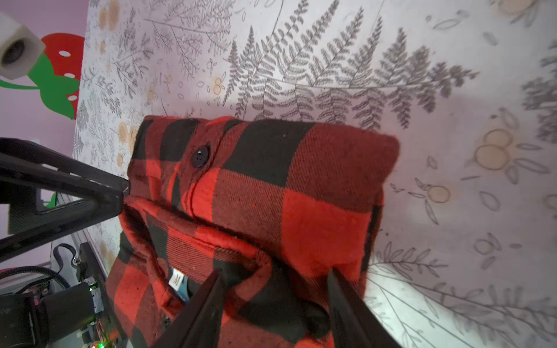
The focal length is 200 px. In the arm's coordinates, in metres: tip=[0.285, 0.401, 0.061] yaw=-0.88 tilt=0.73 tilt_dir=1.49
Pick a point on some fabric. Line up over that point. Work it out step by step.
Fabric: pixel (273, 215)
Going straight down, the gripper lands at: (273, 281)
Offset right in the picture ~ 0.003 m
Offset up in the picture ~ 0.031 m
Picture right, in the arm's axes = (cos(yaw), sin(yaw)) = (cos(-0.88), sin(-0.88)) = (0.637, -0.771)
Picture up, in the arm's axes = (-sin(yaw), cos(yaw)) = (0.771, 0.637)
Move = offset right * picture right + offset up * picture up = 0.003 * (0.637, -0.771) + 0.031 * (0.771, 0.637) = (0.026, 0.017) m
Goal = tip + move = (0.285, 0.401) + (0.026, 0.017) = (0.311, 0.418) m
Distance to move = sqrt(0.026**2 + 0.017**2) = 0.031 m
Lined up to begin with (within 0.02 m)? 0.031 >= 0.02, so no
